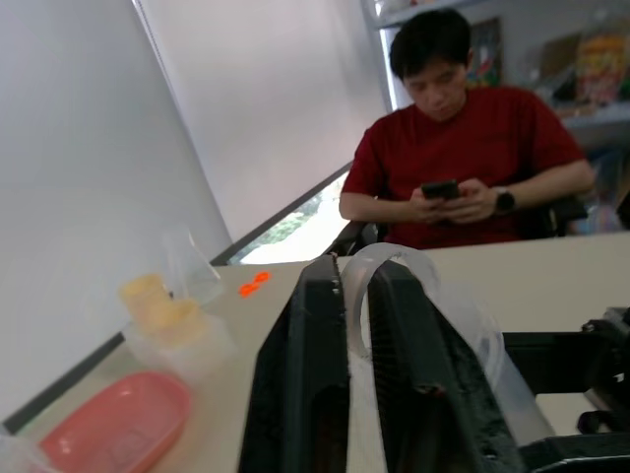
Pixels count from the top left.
Operator: How far is the person at (463,148) from where the picture was taken (millimeters)?
Robot: approx. 983 mm
Operator: Pixel (46,402) is how far from the camera (millimeters)?
Robot: approx. 578 mm
Operator: Based on this photo, what's the distance between the person at (463,148) and pixel (373,169) (millimeters)?
Robot: approx. 240 mm
Operator: Give me the range from the camera to pixel (373,169). (Unit: millimeters)
Robot: approx. 1081 mm
